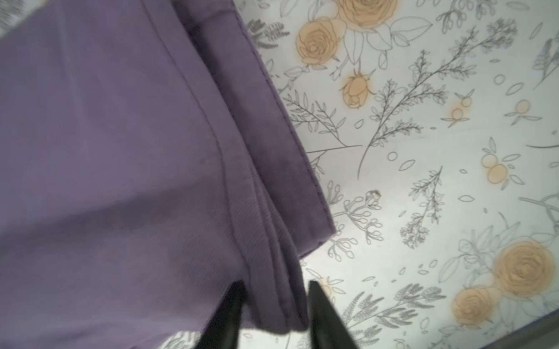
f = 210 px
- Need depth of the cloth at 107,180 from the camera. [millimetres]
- 113 millimetres, roughly.
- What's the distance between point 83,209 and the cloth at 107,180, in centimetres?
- Looks like 2.2 centimetres.
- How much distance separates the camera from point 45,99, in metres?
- About 0.116 metres.
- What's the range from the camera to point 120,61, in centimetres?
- Somewhere near 10.7 centimetres.
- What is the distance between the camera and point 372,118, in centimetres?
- Looks like 14.2 centimetres.
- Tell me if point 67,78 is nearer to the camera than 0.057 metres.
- Nope
